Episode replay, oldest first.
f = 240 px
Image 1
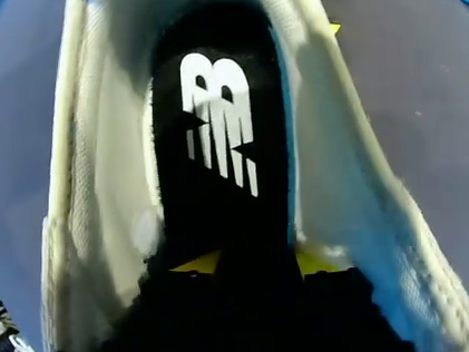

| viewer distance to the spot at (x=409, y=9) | 0.115 meters |
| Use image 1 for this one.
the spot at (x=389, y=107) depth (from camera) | 0.125 meters |
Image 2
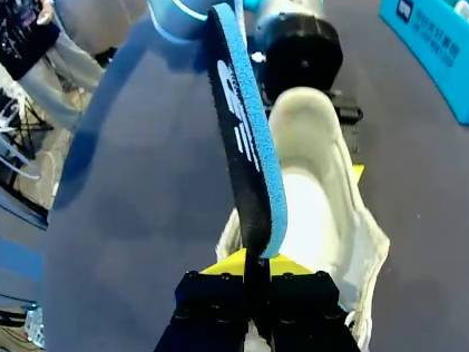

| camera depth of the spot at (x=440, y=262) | 0.167 meters |
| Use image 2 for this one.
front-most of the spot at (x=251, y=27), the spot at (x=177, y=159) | the spot at (x=177, y=159) |
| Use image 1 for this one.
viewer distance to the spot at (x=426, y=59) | 0.119 meters |
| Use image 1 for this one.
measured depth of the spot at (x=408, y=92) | 0.123 meters |
